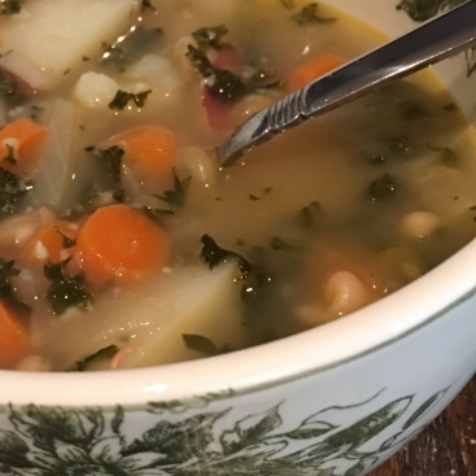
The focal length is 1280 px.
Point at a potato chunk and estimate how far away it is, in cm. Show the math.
Position in the image: (160, 318)
Edges: (59, 340), (240, 300)
Size in pixels = sqrt((240 - 59)^2 + (340 - 300)^2) = 185 px
Actual size ≈ 3.7 cm
Distance = focal length * actual size / size in pixels = 1280 * 3.7 / 185 = 25.6 cm
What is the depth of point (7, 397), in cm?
19.3
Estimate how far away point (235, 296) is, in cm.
26.1
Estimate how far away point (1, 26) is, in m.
0.339
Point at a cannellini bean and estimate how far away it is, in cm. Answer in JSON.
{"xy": [345, 293], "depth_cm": 25.6}
